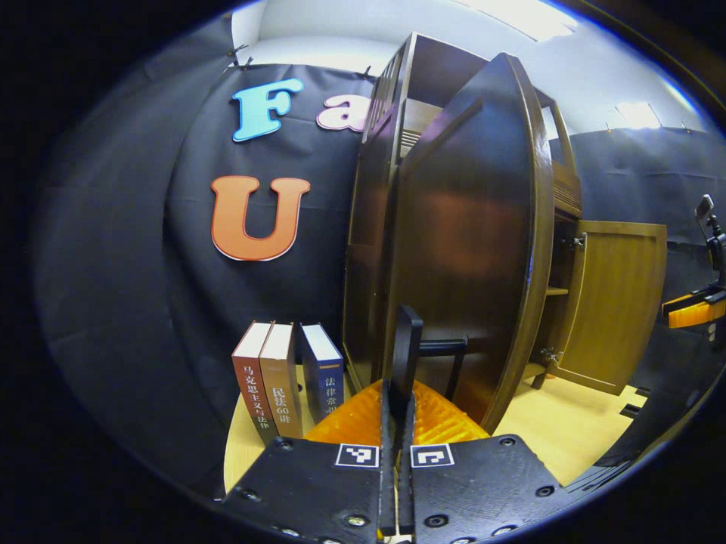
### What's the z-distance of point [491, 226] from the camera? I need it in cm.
Around 11.8 centimeters.

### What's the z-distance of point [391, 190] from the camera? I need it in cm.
Around 32.7 centimeters.

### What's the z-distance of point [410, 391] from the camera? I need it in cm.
Around 10.6 centimeters.

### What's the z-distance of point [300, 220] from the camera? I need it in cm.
Around 74.0 centimeters.

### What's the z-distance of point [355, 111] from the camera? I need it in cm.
Around 72.9 centimeters.

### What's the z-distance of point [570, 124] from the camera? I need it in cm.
Around 82.0 centimeters.

